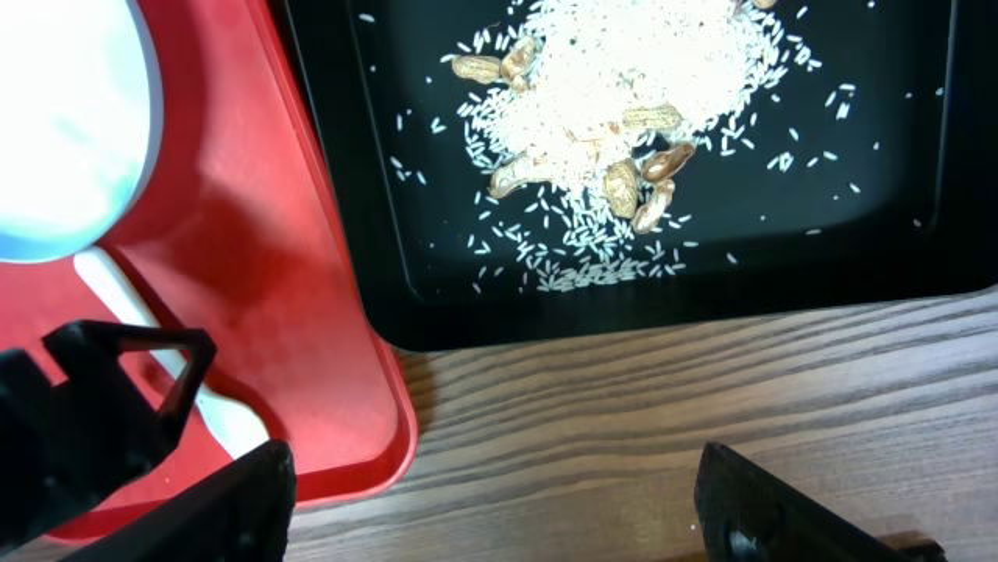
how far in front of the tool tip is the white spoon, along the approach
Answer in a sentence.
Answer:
The fingertips would draw level with the white spoon after a forward move of 0.157 m.
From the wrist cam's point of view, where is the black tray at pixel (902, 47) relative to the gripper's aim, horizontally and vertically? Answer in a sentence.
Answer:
Aiming the tool tip at the black tray without moving forward requires 0.166 m right and 0.072 m up.
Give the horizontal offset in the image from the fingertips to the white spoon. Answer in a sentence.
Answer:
The left/right displacement of the white spoon relative to the tool tip is 0.150 m left.
